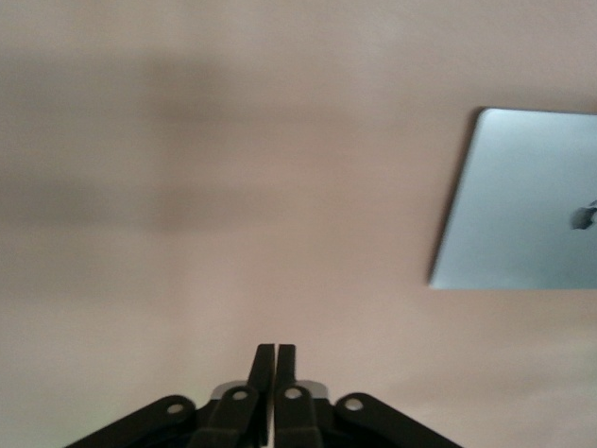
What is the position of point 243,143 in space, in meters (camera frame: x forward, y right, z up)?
(0.334, -0.050, 0.074)

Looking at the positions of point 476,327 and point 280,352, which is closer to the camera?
point 280,352

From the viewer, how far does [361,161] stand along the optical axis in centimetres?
35.4

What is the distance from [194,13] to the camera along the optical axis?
28.2 centimetres

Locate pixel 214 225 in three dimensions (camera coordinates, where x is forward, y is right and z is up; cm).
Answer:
(37.2, -8.5, -0.1)

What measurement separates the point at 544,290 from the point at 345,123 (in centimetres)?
35.1

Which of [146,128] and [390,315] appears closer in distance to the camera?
[146,128]

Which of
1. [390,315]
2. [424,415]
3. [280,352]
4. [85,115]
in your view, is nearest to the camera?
[280,352]

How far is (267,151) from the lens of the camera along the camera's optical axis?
1.118 ft

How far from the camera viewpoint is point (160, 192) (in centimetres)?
34.9

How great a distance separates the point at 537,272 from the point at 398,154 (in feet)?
0.81

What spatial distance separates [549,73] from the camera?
330 millimetres

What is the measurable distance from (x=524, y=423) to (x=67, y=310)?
2.347 feet

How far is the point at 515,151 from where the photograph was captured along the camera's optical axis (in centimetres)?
36.1

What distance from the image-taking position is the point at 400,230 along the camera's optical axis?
1.302ft

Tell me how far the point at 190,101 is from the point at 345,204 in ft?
0.57

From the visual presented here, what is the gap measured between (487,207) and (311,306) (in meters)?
0.23

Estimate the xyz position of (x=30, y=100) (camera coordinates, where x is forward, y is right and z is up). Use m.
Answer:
(0.300, -0.219, 0.101)

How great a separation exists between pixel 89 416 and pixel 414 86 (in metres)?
0.57

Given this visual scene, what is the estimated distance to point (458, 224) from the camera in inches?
15.63

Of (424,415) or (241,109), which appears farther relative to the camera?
(424,415)

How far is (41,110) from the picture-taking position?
0.30m

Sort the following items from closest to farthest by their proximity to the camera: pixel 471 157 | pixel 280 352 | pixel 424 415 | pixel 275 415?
pixel 275 415, pixel 280 352, pixel 471 157, pixel 424 415
